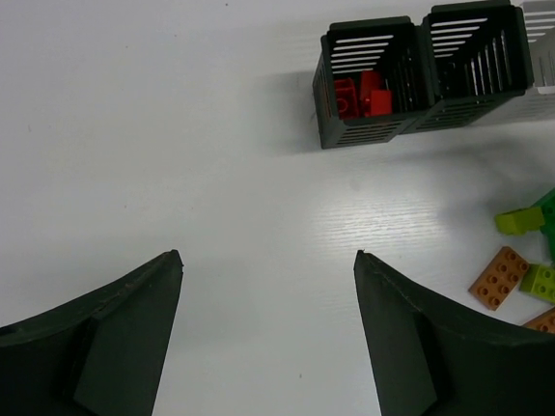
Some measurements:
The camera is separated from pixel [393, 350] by 10.1 cm.
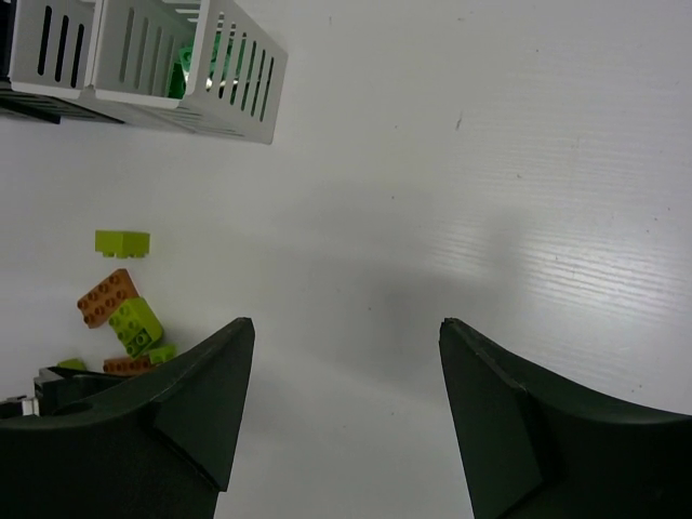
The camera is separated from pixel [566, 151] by 28.2 cm.
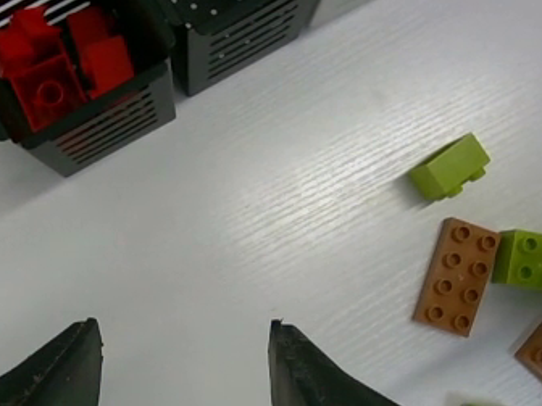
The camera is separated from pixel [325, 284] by 37.0 cm.
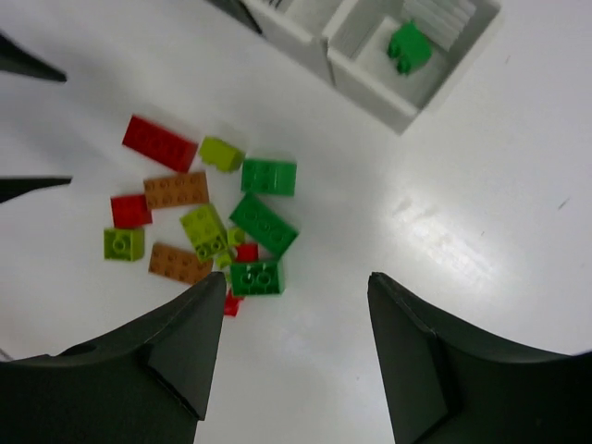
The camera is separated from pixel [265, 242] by 34.8 cm.
